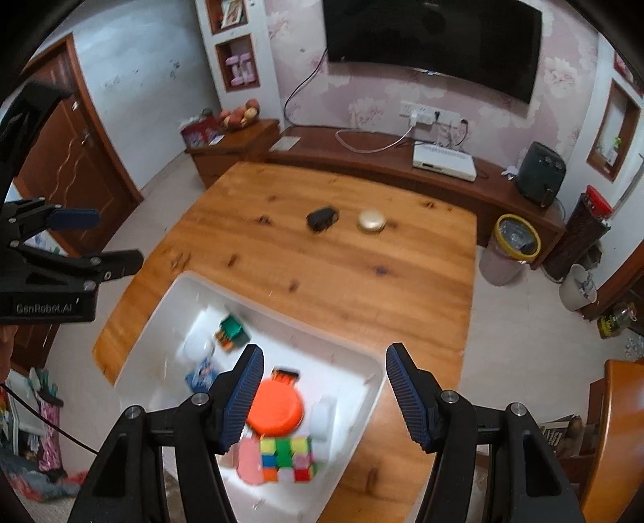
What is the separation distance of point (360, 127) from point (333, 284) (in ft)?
4.29

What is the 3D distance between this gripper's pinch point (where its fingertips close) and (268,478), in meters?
0.20

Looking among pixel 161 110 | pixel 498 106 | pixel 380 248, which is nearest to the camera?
pixel 380 248

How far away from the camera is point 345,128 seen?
4.298 ft

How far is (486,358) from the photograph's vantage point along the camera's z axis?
2.943 feet

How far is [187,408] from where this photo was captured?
67mm

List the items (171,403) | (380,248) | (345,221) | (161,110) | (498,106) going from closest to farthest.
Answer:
(171,403) → (380,248) → (345,221) → (498,106) → (161,110)

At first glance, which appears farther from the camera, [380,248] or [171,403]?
[380,248]

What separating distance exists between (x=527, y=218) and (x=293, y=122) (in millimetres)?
1500

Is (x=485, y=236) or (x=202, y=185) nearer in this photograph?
(x=485, y=236)

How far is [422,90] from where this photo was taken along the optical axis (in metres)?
0.93

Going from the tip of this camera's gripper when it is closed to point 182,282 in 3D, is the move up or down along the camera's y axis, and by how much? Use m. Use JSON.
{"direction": "up", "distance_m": 0.040}

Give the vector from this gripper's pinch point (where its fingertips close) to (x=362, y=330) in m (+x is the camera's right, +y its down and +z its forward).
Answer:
(0.052, 0.030, 0.222)

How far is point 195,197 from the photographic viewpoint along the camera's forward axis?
1665 millimetres

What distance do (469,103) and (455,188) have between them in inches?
20.77

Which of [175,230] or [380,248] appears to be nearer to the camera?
[380,248]

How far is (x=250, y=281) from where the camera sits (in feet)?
1.34

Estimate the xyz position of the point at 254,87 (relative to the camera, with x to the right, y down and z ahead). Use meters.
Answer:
(-0.431, -1.188, 1.106)

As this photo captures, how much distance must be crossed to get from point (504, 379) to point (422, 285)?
2.894 ft

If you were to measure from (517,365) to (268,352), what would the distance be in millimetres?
1131

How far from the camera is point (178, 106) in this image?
1.70m

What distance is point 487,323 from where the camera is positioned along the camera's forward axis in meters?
0.98

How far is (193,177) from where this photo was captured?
184.0 cm

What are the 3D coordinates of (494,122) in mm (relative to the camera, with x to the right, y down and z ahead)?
(898, -863, 879)

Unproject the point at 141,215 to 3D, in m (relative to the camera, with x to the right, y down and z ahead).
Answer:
(-1.613, -0.609, 1.672)

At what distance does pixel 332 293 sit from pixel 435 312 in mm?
164

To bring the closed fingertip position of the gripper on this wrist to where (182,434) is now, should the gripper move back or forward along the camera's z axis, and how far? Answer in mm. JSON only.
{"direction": "back", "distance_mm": 74}
